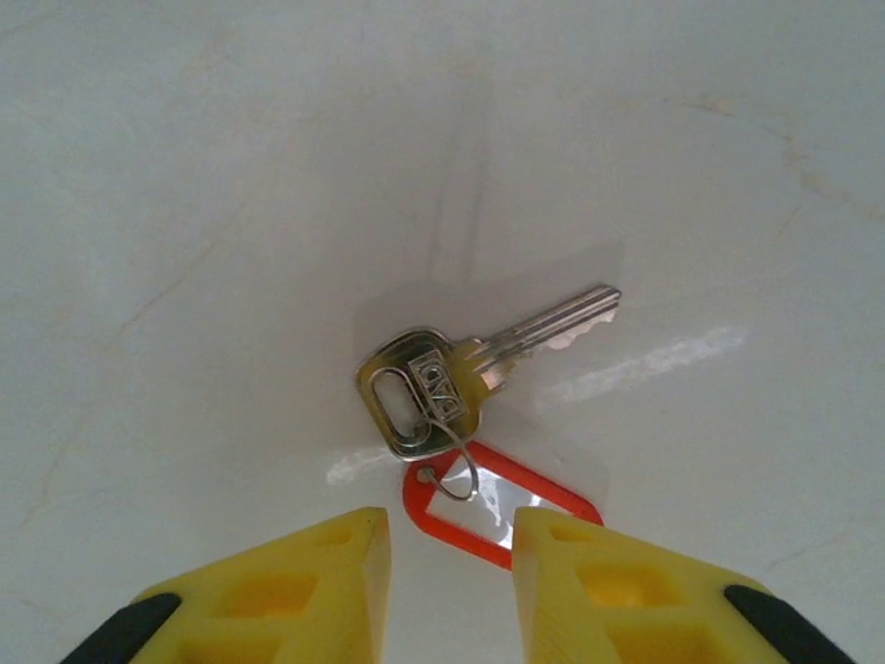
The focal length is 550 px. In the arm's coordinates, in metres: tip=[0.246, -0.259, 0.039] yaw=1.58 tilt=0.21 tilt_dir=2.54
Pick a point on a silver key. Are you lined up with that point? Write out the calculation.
Silver key: at (477, 364)
Going straight down, the gripper lands at: (440, 475)
Error right in the picture ≈ 0.007 m
Error up in the picture ≈ 0.024 m
Picture right, in the arm's axes = (cos(yaw), sin(yaw)) = (cos(1.58), sin(1.58)) = (-0.009, 1.000)
Picture up, in the arm's axes = (-sin(yaw), cos(yaw)) = (-1.000, -0.009)
Move = error right · picture right + error up · picture up = 0.007 · (-0.009, 1.000) + 0.024 · (-1.000, -0.009) = (-0.024, 0.007) m
Goal = tip + move = (0.246, -0.259) + (-0.024, 0.007) = (0.222, -0.252) m
Length of the move = √((-0.024)² + 0.007²) = 0.025 m
Lined up (within 0.02 m)? 0.025 ≥ 0.02, so no
